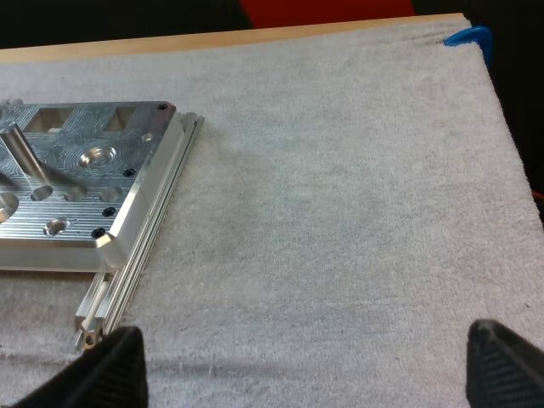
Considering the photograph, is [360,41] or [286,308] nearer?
[286,308]

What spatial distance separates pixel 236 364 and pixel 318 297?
79 mm

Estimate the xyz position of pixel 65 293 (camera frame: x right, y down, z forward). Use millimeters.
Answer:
(-176, 67, 429)

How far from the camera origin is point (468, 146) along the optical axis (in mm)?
493

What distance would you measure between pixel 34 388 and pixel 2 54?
58.7 cm

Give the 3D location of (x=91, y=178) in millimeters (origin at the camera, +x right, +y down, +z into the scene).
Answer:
(-157, -28, 438)

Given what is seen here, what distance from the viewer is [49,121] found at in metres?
0.53

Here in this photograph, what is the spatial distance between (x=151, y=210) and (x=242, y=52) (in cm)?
31.5

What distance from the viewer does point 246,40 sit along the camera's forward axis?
0.70m

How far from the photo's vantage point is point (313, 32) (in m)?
0.69

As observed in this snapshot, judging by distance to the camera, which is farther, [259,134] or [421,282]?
[259,134]

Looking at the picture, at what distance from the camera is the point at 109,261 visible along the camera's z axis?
0.40 m

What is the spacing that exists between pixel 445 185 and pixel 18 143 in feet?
1.21

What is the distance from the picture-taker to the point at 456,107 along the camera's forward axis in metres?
0.54

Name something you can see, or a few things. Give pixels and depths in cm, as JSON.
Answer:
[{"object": "fixture", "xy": [86, 188], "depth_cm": 43.1}]

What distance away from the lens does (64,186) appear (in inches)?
17.14

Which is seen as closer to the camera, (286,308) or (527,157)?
(286,308)

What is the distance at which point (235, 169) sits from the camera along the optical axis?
51.4 cm
